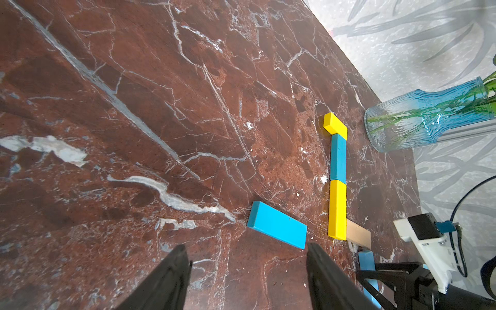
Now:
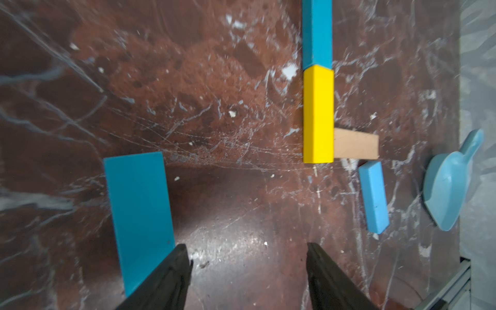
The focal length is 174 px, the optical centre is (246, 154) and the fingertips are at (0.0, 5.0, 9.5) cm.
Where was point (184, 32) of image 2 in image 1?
[285, 151]
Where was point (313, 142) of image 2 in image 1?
[335, 223]
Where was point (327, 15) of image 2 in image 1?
[343, 156]
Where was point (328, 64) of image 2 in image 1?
[343, 180]
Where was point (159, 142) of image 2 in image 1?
[268, 199]
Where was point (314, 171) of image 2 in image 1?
[333, 244]
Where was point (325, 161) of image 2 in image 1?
[341, 238]
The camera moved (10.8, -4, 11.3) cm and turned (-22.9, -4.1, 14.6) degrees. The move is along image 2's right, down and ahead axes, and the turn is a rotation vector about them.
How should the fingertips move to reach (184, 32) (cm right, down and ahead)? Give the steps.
In image 1: (285, 151)
Lens distortion: small
With the camera's turn undone = (285, 151) rotated by (22.9, 4.1, -14.6) degrees = (291, 64)
Disparity in x = 291 - 184 = 107 px
Pixels from centre = 291 - 246 = 45 px
Depth = (focal length · move right - pixels from centre · move ahead) / disparity = (174 · 10.8 - 45 · 11.3) / 107 = (1879.2 - 508.5) / 107 = 1370.7 / 107 = 12.8 cm
Right of the camera ≈ -4.5 cm
Down from the camera ≈ -8.4 cm
Offset = (right, down, depth) - fingertips = (-4.5, -8.4, 12.8) - (0.0, 5.0, 9.5) = (-4.5, -13.4, 3.3) cm
Is that point where the fingertips would close? no
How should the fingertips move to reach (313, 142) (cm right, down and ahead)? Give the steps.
In image 1: (335, 223)
Lens distortion: small
With the camera's turn undone = (335, 223) rotated by (22.9, 4.1, -14.6) degrees = (352, 127)
Disparity in x = 352 - 313 = 39 px
Pixels from centre = 352 - 246 = 106 px
Depth = (focal length · move right - pixels from centre · move ahead) / disparity = (174 · 10.8 - 106 · 11.3) / 39 = (1879.2 - 1197.8) / 39 = 681.4 / 39 = 17.5 cm
Right of the camera = (x - centre x) · depth / focal length = (313 - 246) · 17.5 / 174 = 6.7 cm
Down from the camera = (y - centre y) · depth / focal length = (142 - 154) · 17.5 / 174 = -1.2 cm
Offset = (right, down, depth) - fingertips = (6.7, -1.2, 17.5) - (0.0, 5.0, 9.5) = (6.7, -6.2, 8.0) cm
Is that point where the fingertips would close? no
